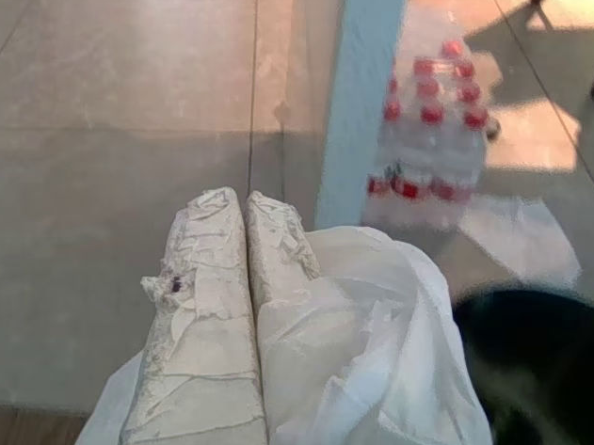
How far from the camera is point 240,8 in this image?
63.68 inches

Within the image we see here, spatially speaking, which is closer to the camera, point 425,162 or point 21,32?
point 425,162

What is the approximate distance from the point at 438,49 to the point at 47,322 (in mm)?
791

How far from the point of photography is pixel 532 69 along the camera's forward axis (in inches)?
58.91

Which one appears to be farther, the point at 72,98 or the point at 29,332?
the point at 72,98

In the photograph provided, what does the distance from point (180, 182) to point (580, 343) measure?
2.339 feet

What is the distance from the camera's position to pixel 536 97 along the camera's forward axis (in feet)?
4.635

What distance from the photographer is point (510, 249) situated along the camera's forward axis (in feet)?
3.498

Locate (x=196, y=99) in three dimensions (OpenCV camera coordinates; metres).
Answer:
(-0.220, -0.266, 1.310)

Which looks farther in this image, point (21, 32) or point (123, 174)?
point (21, 32)

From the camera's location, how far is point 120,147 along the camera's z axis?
1174 millimetres

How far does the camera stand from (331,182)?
0.533 m

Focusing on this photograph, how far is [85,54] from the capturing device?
1413 millimetres

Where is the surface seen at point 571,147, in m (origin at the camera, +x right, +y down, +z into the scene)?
(0.519, -0.143, 1.290)

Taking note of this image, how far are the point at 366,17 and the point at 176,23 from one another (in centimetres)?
122.2

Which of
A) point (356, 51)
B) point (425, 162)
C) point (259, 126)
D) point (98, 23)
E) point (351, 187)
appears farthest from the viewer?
point (98, 23)

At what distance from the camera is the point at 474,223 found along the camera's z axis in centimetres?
110.5

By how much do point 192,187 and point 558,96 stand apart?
824 millimetres

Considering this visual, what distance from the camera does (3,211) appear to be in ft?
3.353

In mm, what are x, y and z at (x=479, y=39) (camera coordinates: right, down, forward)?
(428, -441, 1585)

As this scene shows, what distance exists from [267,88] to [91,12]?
1.912 ft

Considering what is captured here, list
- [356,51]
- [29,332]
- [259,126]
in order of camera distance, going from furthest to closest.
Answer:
1. [259,126]
2. [29,332]
3. [356,51]

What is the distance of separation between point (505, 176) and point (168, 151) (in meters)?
0.629
